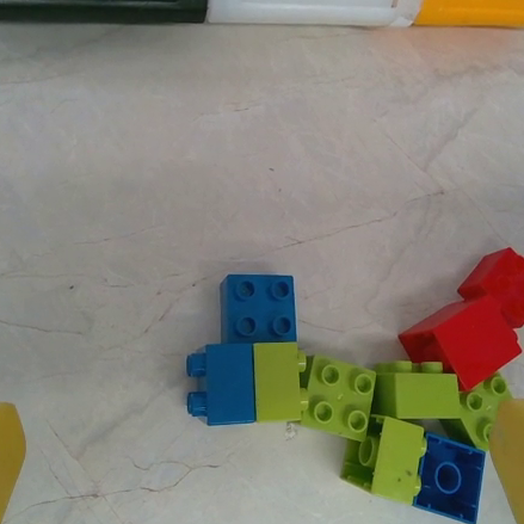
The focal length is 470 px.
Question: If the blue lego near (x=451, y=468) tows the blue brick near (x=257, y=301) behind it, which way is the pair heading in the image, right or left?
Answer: right

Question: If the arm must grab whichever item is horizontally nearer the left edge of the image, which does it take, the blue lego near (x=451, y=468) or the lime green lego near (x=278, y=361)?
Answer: the lime green lego

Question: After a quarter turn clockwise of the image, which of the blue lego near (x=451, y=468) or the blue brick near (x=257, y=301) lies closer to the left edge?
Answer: the blue lego

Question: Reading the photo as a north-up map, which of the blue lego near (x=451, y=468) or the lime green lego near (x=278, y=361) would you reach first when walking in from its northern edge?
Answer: the lime green lego

